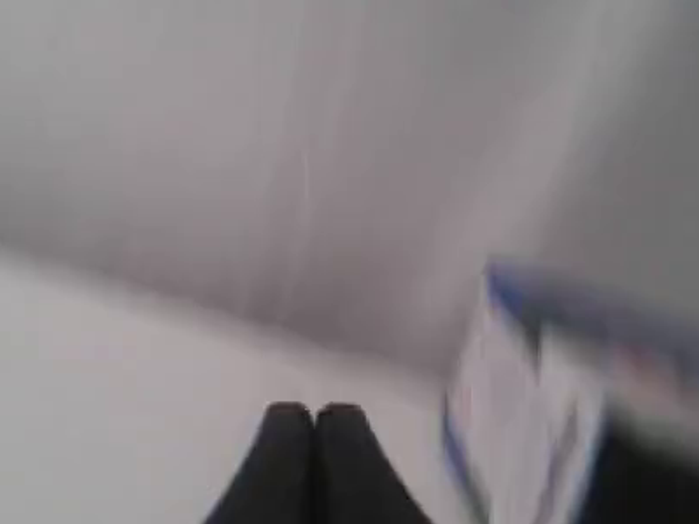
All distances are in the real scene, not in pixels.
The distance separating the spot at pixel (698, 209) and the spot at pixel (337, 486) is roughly 25.9 inches.
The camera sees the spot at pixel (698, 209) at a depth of 27.1 inches.
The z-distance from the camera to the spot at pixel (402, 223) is 28.4 inches.
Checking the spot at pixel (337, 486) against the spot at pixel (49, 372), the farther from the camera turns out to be the spot at pixel (49, 372).
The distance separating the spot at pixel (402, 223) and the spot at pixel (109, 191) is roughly 9.9 inches.
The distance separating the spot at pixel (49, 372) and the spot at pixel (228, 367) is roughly 6.8 inches.
